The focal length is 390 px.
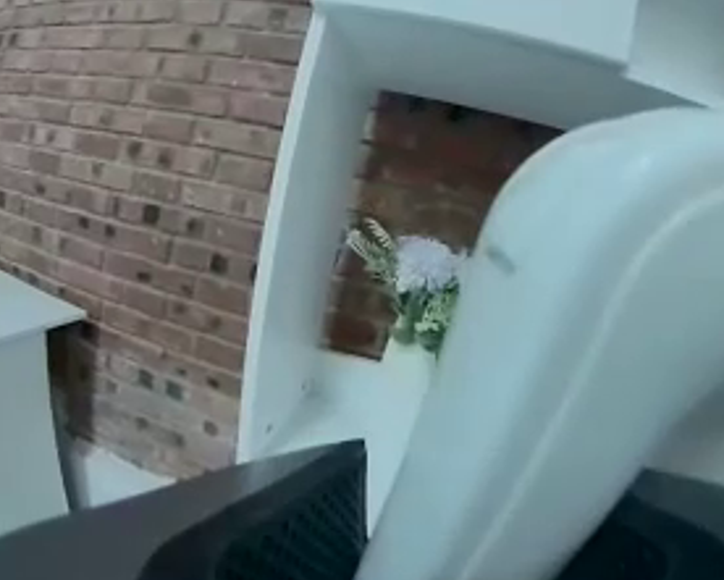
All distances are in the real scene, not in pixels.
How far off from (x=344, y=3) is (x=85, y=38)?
0.82m

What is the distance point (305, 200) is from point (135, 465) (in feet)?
2.87

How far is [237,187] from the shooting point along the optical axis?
0.72 m

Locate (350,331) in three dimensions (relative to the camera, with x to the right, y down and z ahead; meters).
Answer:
(-0.022, 0.076, 0.724)

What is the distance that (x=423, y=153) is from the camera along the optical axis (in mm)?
636

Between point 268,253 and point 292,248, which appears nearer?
point 268,253

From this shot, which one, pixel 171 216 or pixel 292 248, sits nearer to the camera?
pixel 292 248

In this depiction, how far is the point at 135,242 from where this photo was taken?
79.1 cm

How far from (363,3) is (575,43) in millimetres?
198

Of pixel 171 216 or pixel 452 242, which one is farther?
pixel 171 216

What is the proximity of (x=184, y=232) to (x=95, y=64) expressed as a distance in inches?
18.01

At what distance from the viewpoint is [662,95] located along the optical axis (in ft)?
0.95

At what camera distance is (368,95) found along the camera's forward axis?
54.0 centimetres

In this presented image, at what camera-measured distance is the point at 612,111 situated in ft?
1.25

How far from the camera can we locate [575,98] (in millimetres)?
382

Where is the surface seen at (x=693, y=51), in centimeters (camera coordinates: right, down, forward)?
(52.7, -38.3, 43.2)

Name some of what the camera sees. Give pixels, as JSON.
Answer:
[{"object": "thick curved handle", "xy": [701, 334]}]

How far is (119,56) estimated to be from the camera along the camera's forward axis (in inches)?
28.65
